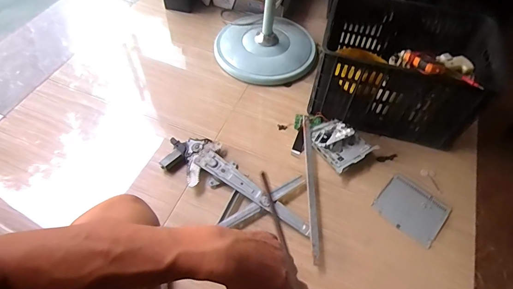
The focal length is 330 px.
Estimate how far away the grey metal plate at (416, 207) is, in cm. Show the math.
Edge pixels: (381, 189), (441, 229)
Actual size: about 20.2 cm
Size in the image = sqrt((441 - 381)^2 + (229 - 189)^2) = 72 px
Depth = focal length * actual size / size in the image = 330 * 20.2 / 72 = 92.6 cm
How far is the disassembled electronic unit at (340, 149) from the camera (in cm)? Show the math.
Edge pixels: (321, 123), (358, 161)
Actual size: about 16.9 cm
Size in the image = sqrt((358 - 321)^2 + (161 - 123)^2) = 53 px
Depth = focal length * actual size / size in the image = 330 * 16.9 / 53 = 105.2 cm
